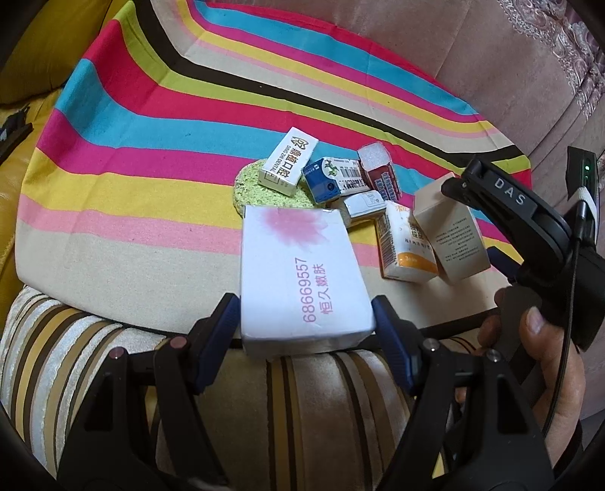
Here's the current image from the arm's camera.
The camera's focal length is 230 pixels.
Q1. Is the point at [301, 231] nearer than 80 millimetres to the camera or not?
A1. No.

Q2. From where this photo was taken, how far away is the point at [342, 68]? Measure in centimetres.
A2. 43.3 centimetres.

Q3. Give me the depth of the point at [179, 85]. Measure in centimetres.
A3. 24.3 centimetres.

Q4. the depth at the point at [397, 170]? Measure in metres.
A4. 0.314 metres.

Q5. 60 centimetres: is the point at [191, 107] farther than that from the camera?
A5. No.

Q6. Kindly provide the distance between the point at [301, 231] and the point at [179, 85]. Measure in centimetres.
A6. 29.3 centimetres.

